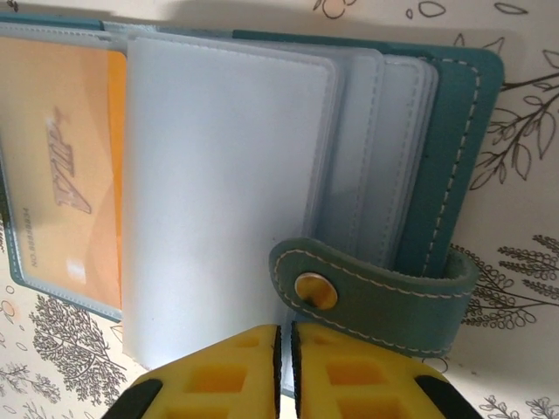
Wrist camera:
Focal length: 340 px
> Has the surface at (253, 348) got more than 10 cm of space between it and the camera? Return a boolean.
False
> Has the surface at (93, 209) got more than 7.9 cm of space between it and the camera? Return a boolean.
True
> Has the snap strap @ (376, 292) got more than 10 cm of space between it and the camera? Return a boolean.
False
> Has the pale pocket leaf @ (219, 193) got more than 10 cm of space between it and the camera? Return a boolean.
False
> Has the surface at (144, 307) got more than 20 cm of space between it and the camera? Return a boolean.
False
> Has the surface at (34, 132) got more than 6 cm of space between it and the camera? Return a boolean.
True
